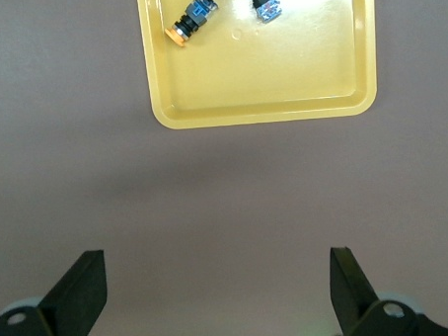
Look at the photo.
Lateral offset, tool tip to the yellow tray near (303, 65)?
Right: 10.6 centimeters

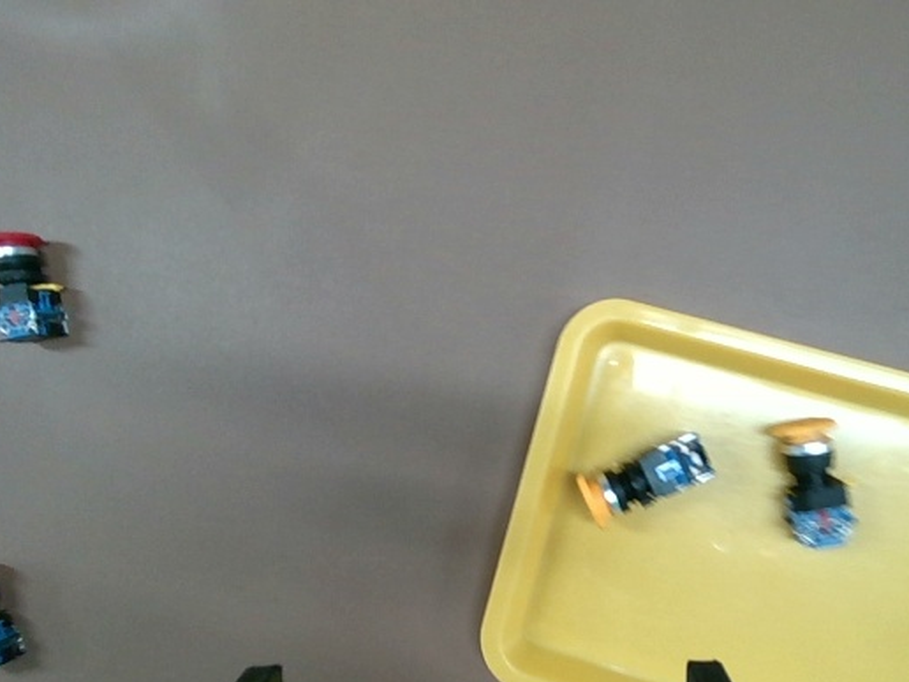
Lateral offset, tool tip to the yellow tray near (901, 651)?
Right: 25.2 centimeters

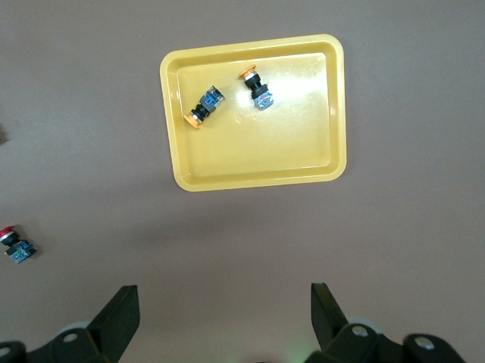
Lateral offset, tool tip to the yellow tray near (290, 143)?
Right: 10.6 centimeters

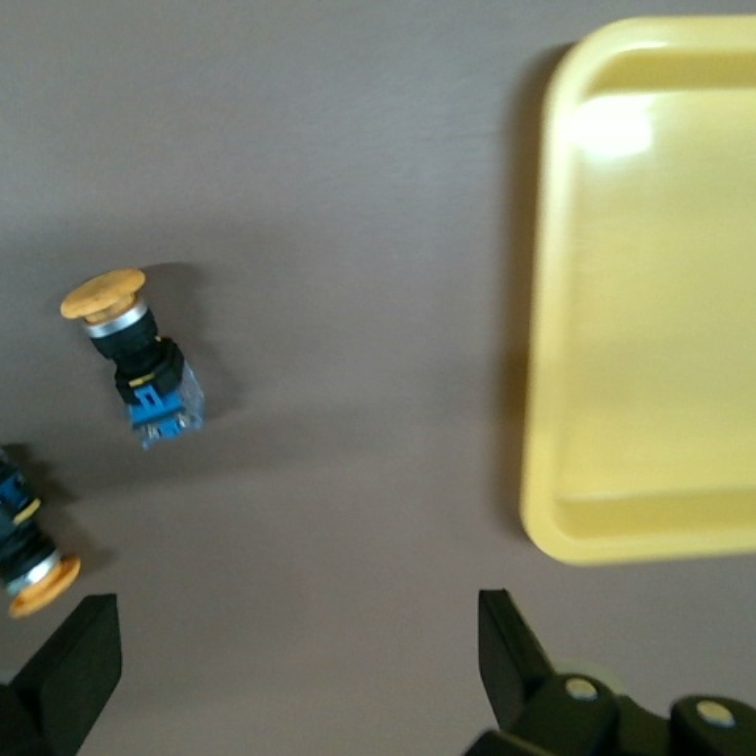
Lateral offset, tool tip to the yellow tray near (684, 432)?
Right: 20.7 centimeters

